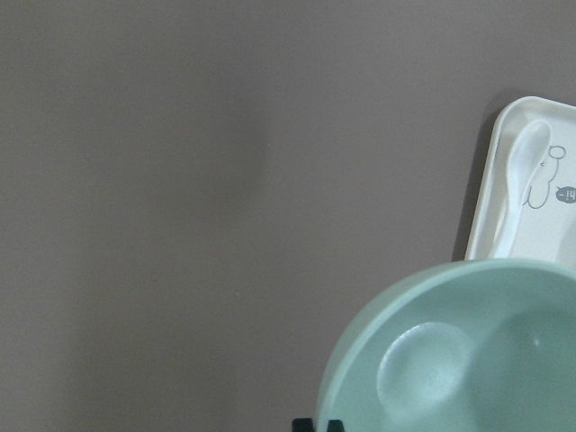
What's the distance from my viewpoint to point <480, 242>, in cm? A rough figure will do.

39

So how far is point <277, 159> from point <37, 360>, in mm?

245

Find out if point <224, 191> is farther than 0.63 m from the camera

nope

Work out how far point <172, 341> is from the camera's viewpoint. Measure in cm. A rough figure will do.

34

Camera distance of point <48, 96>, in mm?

304

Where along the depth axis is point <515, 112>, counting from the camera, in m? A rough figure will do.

0.38

